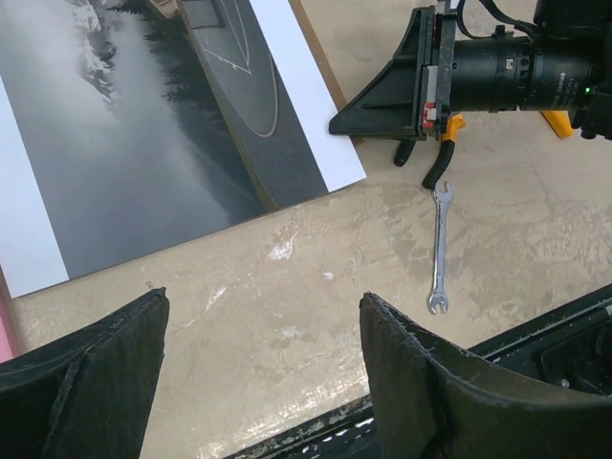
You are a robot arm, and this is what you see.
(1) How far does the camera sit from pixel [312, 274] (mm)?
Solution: 362 mm
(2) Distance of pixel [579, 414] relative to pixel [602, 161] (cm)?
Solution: 61.4 cm
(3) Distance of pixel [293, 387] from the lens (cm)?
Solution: 33.4 cm
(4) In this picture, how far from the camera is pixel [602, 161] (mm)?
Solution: 538 mm
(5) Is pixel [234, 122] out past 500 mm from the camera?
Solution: No
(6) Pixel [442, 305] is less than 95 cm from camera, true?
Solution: Yes
